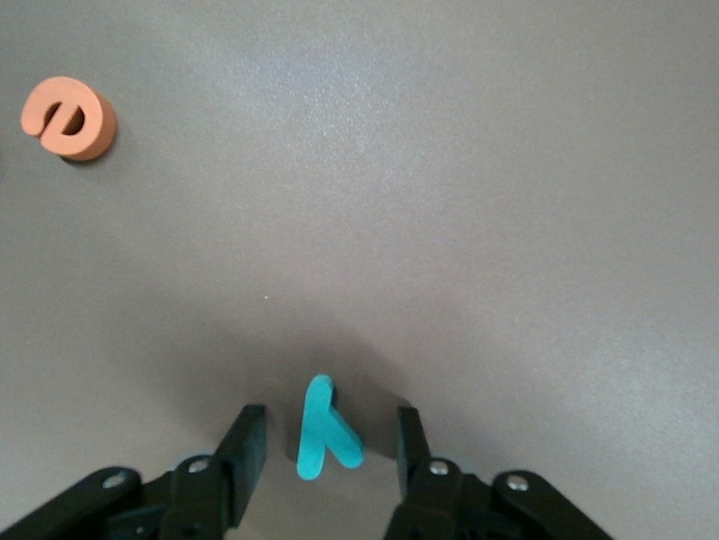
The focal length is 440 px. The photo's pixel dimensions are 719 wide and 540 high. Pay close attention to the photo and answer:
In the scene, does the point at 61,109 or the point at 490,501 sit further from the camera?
the point at 61,109

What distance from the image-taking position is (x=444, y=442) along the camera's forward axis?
0.511ft

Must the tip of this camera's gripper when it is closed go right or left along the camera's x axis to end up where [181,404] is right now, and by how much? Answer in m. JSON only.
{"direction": "left", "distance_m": 0.054}

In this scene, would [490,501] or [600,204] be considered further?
[600,204]

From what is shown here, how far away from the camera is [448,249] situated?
152 millimetres

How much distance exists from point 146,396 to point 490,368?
12.3cm

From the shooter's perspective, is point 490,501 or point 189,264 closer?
point 490,501

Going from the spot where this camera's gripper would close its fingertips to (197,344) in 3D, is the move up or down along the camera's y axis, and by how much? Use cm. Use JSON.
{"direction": "up", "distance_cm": 3.4}

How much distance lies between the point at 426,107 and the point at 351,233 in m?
0.05

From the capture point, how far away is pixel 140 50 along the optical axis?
14.7 centimetres

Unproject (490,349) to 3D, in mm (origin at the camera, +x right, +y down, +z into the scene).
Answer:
(45, 27, 154)

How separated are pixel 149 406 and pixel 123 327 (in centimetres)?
3.0

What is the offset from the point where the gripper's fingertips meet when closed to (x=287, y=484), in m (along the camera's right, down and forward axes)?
(-0.016, 0.017, -0.008)

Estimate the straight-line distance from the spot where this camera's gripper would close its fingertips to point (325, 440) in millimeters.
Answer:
17

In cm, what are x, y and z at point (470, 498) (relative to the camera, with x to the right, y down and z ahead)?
(2.7, 5.7, 10.9)

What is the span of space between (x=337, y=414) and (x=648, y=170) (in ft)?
0.45

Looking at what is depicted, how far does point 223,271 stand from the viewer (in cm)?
15.2

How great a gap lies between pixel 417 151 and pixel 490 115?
0.093 feet

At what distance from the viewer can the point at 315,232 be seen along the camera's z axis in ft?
0.50

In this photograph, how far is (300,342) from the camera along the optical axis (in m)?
0.15

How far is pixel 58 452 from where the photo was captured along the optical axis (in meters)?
0.15

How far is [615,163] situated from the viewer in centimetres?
15.1

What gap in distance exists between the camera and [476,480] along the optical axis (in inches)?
4.60

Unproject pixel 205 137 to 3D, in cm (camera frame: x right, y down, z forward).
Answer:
(-5.4, -4.6, 14.9)

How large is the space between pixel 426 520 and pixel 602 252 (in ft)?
0.37
